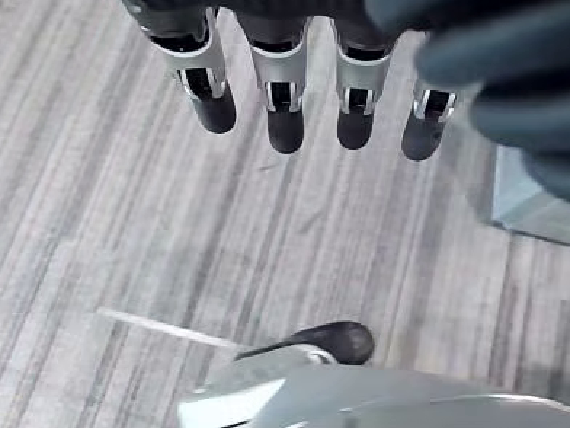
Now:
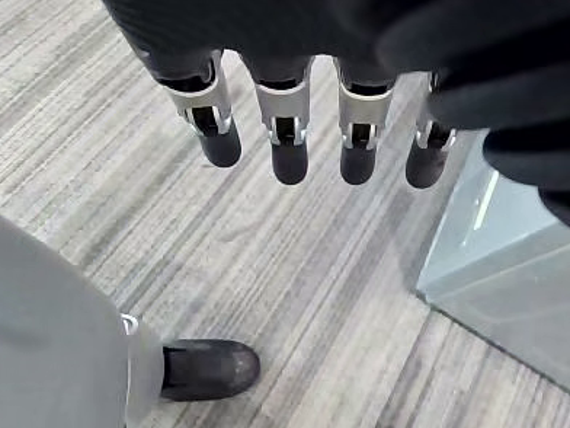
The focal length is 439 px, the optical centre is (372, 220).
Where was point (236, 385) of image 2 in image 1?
[357, 358]
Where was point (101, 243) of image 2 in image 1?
[203, 269]
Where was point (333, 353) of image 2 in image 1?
[433, 302]
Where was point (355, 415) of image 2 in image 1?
[470, 350]
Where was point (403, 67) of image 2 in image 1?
on the gripper
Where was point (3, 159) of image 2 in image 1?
[94, 222]
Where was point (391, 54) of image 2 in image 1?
on the gripper
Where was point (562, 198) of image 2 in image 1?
on the gripper
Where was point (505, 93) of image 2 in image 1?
on the gripper
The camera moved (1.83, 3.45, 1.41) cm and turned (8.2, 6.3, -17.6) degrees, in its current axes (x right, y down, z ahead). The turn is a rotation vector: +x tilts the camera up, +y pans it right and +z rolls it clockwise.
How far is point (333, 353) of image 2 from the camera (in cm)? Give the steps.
Same point in image 1: (433, 302)
Lens distortion: small
Without the rotation = (433, 302) rotated by (-8.2, -6.3, 17.6) degrees = (348, 376)
Disparity in y = 376 - 353 = 23 px
Pixels from centre = 376 - 220 = 156 px
Depth = (focal length × move down - pixels from centre × move ahead) / disparity = (439 × 3.45 - 156 × 1.41) / 23 = (1514.55 - 219.96) / 23 = 1294.59 / 23 = 56.3 cm
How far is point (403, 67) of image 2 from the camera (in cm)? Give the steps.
Same point in image 1: it moves with the camera, so can't triangulate
Depth by eye ≈ 8.8 cm
